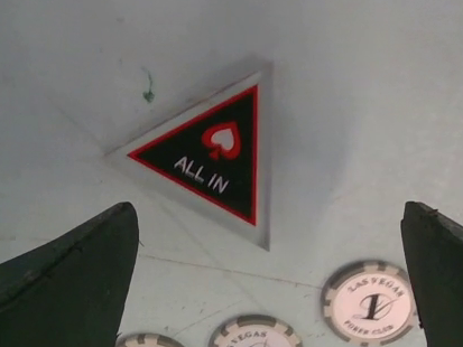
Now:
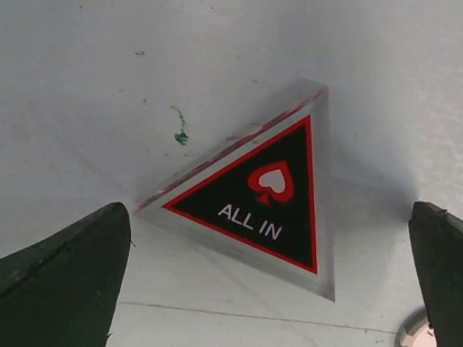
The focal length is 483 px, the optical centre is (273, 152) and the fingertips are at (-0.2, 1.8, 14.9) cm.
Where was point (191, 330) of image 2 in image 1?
[141, 275]
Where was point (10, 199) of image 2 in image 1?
out of view
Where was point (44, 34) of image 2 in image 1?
out of view
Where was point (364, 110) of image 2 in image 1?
[303, 84]
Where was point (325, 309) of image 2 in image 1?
[261, 261]
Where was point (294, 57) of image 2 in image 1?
[248, 35]
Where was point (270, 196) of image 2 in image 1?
[220, 152]
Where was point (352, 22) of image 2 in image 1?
[297, 11]
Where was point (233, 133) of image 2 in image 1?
[193, 95]
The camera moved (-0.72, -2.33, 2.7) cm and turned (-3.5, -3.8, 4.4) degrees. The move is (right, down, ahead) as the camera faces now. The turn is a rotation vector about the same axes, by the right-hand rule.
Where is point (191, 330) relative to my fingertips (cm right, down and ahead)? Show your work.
In image 1: (141, 275)
Lens distortion: small
Corrected for the turn = (141, 275) rotated by (3.5, 3.8, -4.4) degrees = (185, 251)
Shift in y = 251 - 330 = -79 px
Pixels from centre = 251 - 152 = 99 px
Depth = (focal length * move down - pixels from centre * move ahead) / shift = (483 * (-2.33) - 99 * 2.7) / (-79) = (-1125.39 - 267.3) / (-79) = -1392.69 / (-79) = 17.6 cm
Right of the camera = (x - centre x) * depth / focal length = (191 - 273) * 17.6 / 483 = -3.0 cm
Down from the camera = (y - centre y) * depth / focal length = (330 - 152) * 17.6 / 483 = 6.5 cm
From the fingertips = (right, down, depth) - fingertips = (-3.0, 6.5, 17.6) - (-0.2, 1.8, 14.9) = (-2.8, 4.7, 2.7) cm
Between the fingers? no
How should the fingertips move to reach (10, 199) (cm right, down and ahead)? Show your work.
In image 1: out of view, so can't triangulate
Estimated depth ≈ 15.7 cm
Right of the camera = (x - centre x) * depth / focal length = (10 - 273) * 15.7 / 483 = -8.5 cm
Down from the camera = (y - centre y) * depth / focal length = (199 - 152) * 15.7 / 483 = 1.5 cm
From the fingertips = (right, down, depth) - fingertips = (-8.5, 1.5, 15.7) - (-0.2, 1.8, 14.9) = (-8.3, -0.3, 0.8) cm
Between the fingers? no
